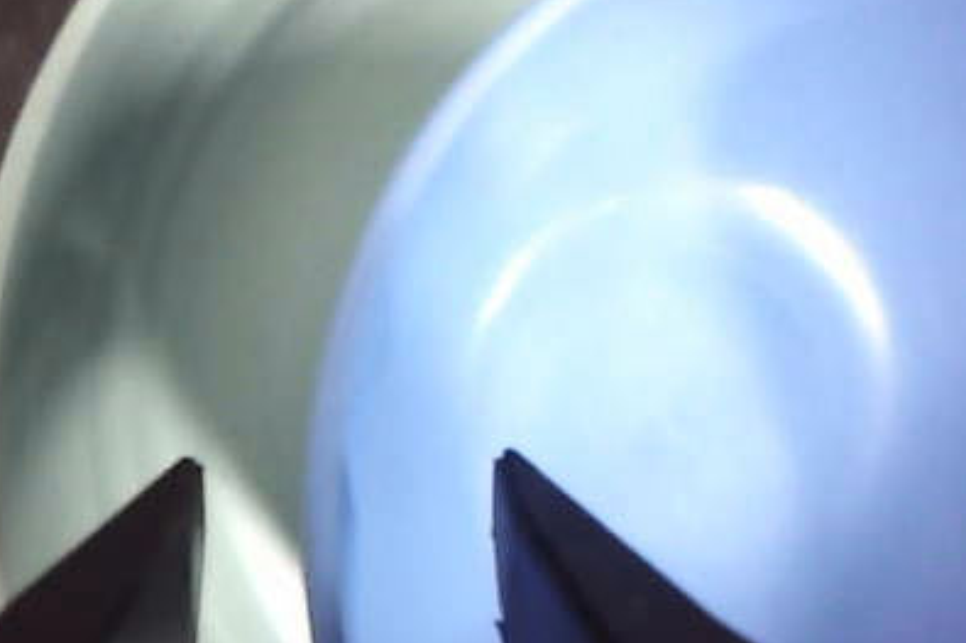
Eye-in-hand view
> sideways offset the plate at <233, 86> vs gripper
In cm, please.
Left: 1.8 cm.
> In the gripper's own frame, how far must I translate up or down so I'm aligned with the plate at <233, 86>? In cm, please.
Up: 3.3 cm.
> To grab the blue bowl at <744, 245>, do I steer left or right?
Right.
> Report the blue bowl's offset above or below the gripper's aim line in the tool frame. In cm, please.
Up: 0.8 cm.
